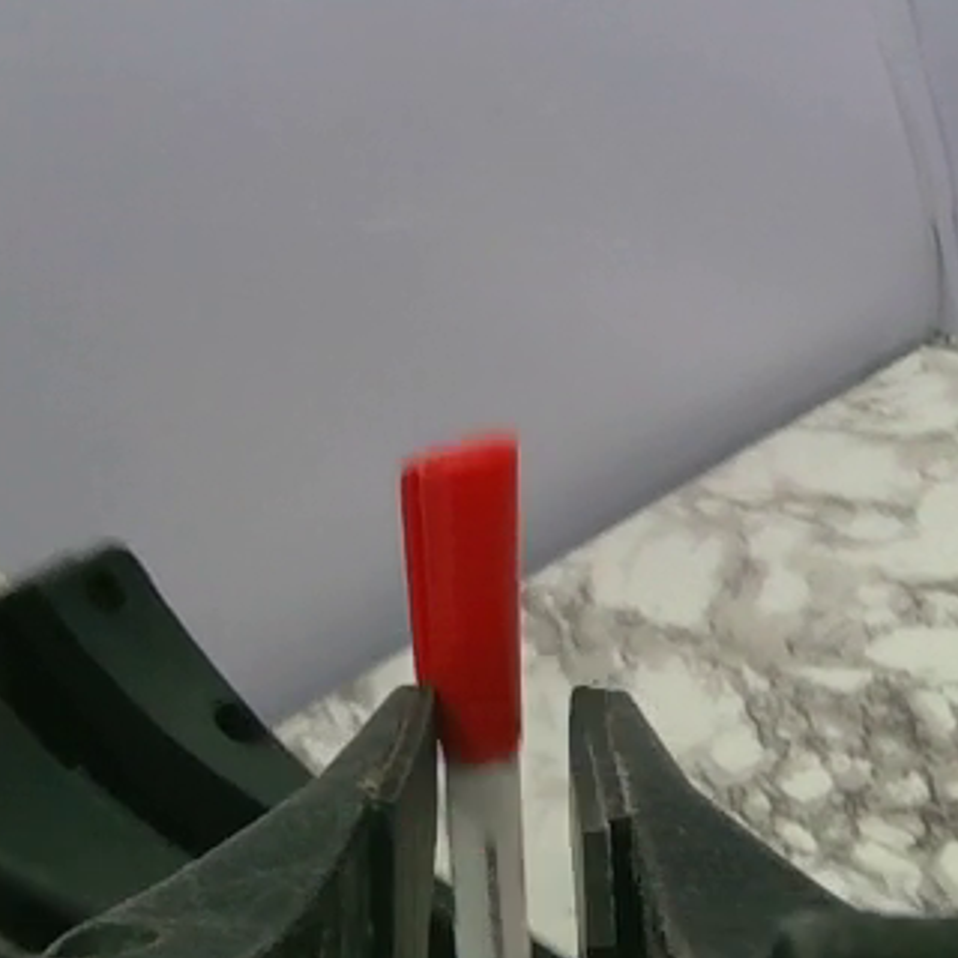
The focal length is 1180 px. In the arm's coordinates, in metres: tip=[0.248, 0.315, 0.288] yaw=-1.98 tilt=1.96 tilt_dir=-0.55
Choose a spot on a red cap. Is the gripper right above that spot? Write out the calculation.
Red cap: pixel (459, 486)
Spot straight below the gripper: (508, 709)
Gap right in the image: about 0.005 m (as if seen from straight overhead; perspective puts the point's pixel left of the landing spot)
Gap up in the image: about 0.000 m
Image right, in the arm's axes = (cos(yaw), sin(yaw)) = (cos(-1.98), sin(-1.98)) = (-0.398, -0.917)
Image up, in the arm's axes = (-sin(yaw), cos(yaw)) = (0.917, -0.398)
Move = gap right * image right + gap up * image up = 0.005 * (-0.398, -0.917) + 0.000 * (0.917, -0.398) = (-0.002, -0.005) m
Goal = tip + move = (0.248, 0.315) + (-0.002, -0.005) = (0.246, 0.310) m
Length of the move = sqrt((-0.002)^2 + (-0.005)^2) = 0.005 m
Lined up (within 0.02 m)? 0.005 < 0.02, so yes
